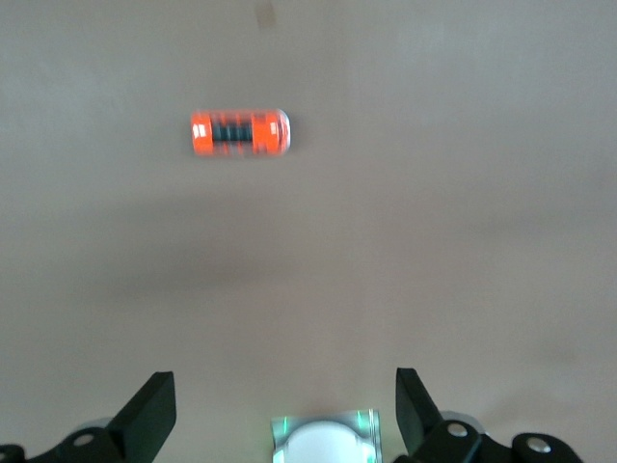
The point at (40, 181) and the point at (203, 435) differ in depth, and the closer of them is the point at (40, 181).
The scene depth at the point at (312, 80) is forty-eight centimetres.
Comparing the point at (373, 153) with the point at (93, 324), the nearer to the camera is the point at (373, 153).
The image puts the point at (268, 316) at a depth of sixty centimetres.
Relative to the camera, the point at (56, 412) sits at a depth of sixty-six centimetres.
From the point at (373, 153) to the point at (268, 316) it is thirty centimetres.
